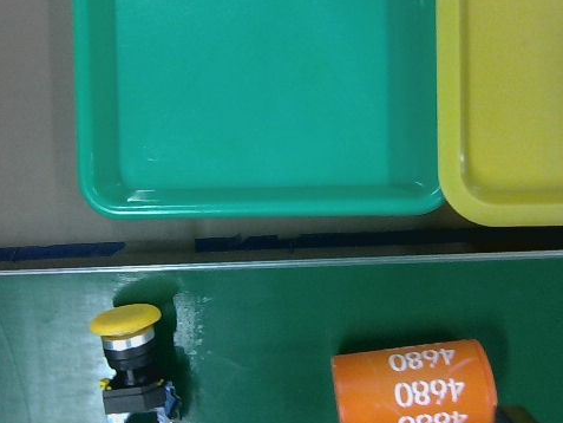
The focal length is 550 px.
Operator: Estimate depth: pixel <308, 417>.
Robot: 31.9 cm
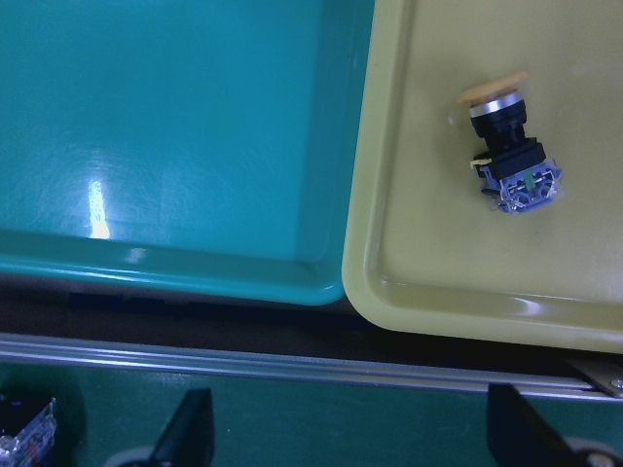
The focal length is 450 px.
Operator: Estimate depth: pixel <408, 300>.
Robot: 26.9 cm
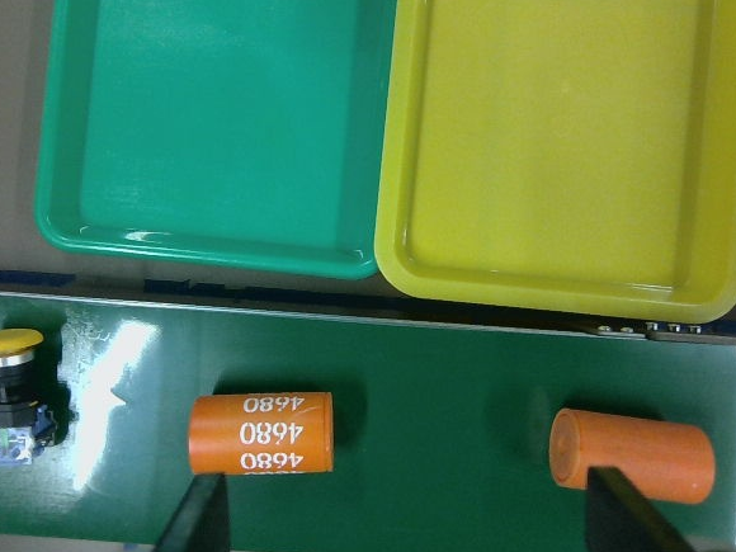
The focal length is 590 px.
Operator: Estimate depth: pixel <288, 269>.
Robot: 40.8 cm
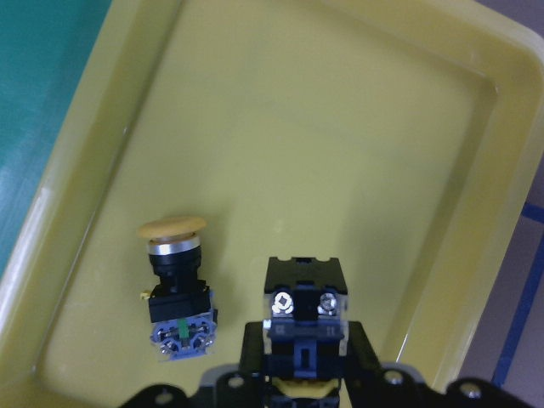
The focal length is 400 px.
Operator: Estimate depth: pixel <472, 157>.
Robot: 26.1 cm
